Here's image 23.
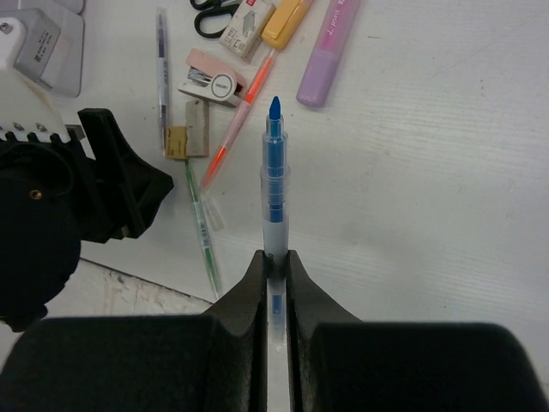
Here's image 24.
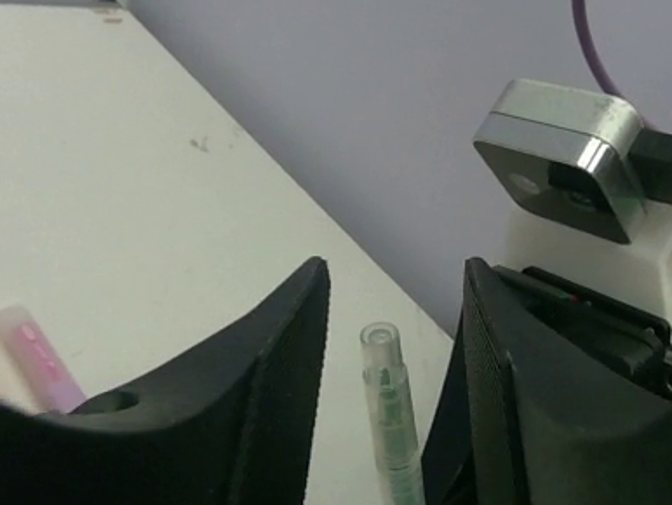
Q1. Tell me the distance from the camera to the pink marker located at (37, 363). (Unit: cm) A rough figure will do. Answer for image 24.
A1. The camera is 51 centimetres from the pink marker located at (37, 363).

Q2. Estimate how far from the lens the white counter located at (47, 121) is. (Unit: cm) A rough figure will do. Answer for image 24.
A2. That's 71 centimetres.

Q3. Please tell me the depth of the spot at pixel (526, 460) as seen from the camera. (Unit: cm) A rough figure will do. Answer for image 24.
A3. It's about 7 centimetres away.

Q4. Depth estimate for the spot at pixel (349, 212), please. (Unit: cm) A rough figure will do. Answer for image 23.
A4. The depth is 30 centimetres.

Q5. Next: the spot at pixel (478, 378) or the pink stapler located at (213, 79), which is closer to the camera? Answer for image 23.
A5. I'd say the spot at pixel (478, 378).

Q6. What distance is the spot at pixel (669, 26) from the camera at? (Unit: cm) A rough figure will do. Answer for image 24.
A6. I'd estimate 66 centimetres.

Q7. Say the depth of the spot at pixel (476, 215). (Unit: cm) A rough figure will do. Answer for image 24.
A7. I'd say 82 centimetres.

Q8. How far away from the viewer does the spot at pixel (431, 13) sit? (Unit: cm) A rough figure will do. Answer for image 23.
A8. 27 centimetres or so.

